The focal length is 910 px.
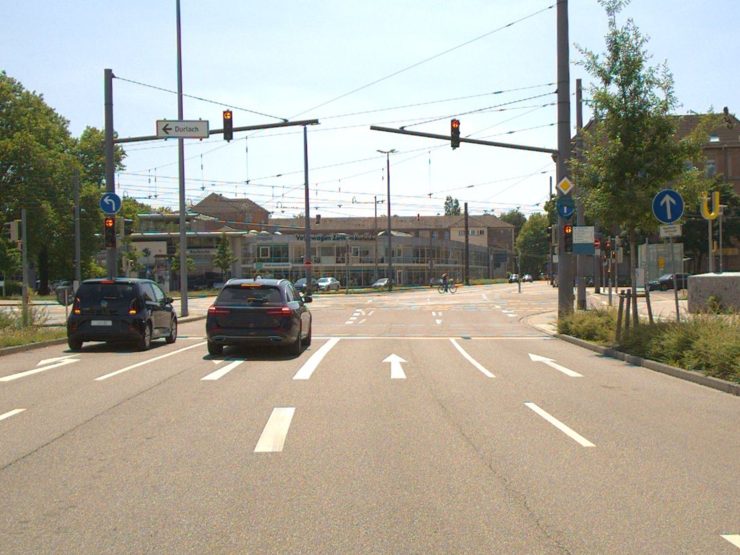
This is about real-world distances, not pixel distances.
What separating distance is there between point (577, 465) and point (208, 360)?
10.8 m

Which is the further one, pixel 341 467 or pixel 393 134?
pixel 393 134

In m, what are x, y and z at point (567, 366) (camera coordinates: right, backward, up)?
(3.57, -16.22, -1.54)

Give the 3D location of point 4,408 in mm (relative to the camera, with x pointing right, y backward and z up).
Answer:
(-4252, -10885, -1457)

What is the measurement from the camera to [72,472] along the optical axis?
24.5ft

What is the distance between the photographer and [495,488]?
6628mm

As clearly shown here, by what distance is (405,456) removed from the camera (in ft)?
26.1

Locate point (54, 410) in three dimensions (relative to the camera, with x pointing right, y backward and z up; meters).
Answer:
(-3.58, -10.56, -1.44)

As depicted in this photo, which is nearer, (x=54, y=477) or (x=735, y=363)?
(x=54, y=477)

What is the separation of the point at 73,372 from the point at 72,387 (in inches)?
86.1

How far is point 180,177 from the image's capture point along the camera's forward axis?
34428 mm

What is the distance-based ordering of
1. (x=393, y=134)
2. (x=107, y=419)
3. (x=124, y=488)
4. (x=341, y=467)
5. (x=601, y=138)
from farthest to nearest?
(x=393, y=134)
(x=601, y=138)
(x=107, y=419)
(x=341, y=467)
(x=124, y=488)

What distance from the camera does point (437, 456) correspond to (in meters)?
8.04

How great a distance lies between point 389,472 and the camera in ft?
23.6

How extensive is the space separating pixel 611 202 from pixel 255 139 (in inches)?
646

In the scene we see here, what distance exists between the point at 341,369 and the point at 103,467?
8164 mm

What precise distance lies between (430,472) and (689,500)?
2080mm

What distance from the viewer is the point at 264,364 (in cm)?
1653

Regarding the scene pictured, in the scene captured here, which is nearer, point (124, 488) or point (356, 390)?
point (124, 488)

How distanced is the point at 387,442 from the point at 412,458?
0.92 meters

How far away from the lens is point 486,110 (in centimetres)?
2846

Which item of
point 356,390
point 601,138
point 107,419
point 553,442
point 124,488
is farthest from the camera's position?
point 601,138

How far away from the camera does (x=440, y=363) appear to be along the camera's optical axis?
16963mm
